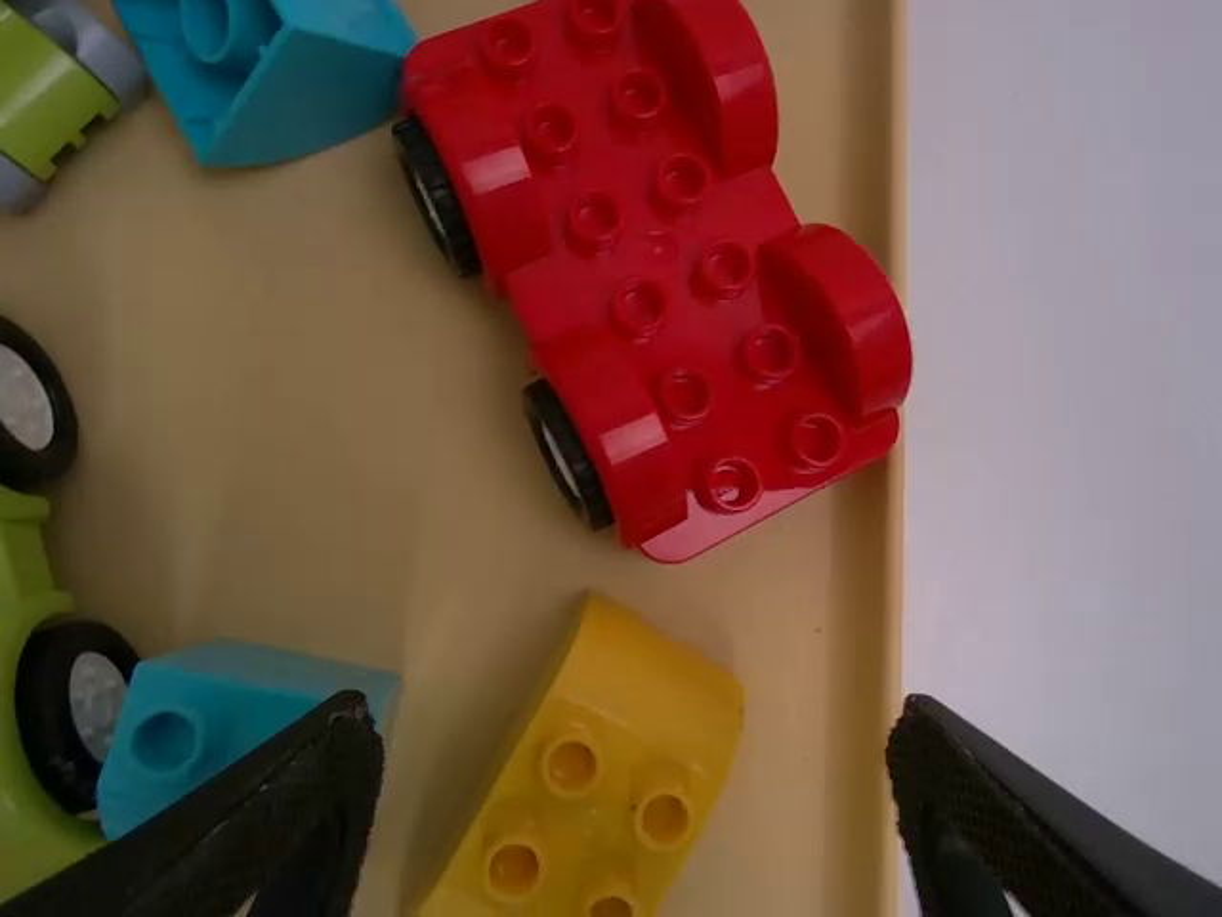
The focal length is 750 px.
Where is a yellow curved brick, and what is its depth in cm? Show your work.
Location: (602, 767)
Endpoints: (504, 752), (688, 857)
Span in pixels = sqrt((688 - 504)^2 + (857 - 752)^2) = 212 px
True span ≈ 3.3 cm
Depth = focal length * true span / span in pixels = 750 * 3.3 / 212 = 11.7 cm
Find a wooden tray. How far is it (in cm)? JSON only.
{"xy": [879, 575], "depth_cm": 14.1}
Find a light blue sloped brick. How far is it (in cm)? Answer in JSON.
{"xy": [239, 726], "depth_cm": 9.7}
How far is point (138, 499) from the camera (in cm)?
12.7
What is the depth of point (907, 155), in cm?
15.4
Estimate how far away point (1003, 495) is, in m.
0.15
